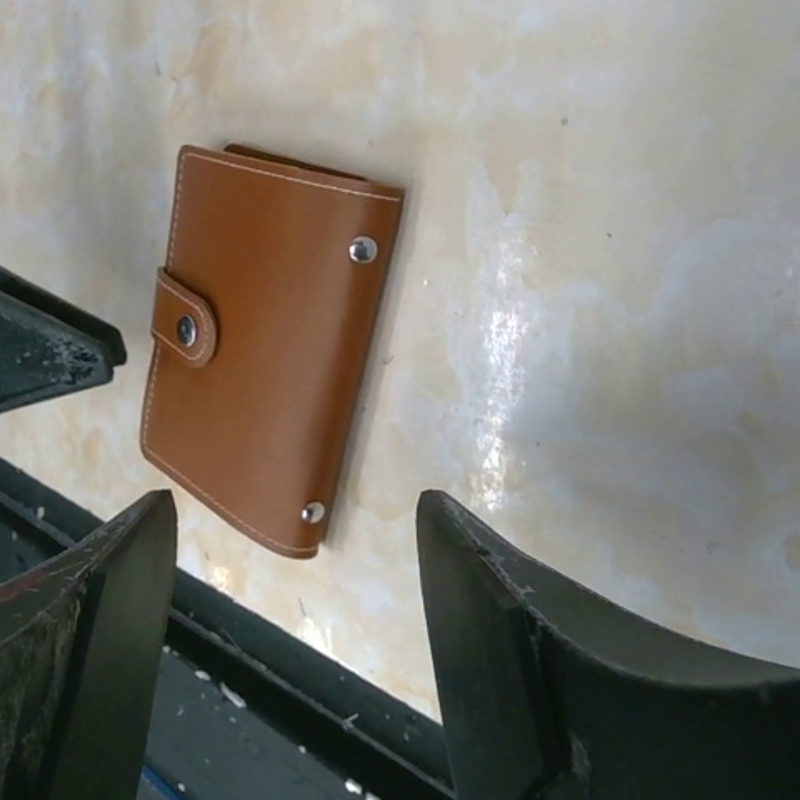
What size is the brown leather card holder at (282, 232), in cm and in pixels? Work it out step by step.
Real span: about 10.5 cm
Edges: (214, 510), (295, 162)
Apparent span = sqrt((295 - 214)^2 + (510 - 162)^2) = 357 px
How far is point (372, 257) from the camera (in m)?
0.177
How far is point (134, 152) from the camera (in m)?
0.262
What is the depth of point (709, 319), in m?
0.132
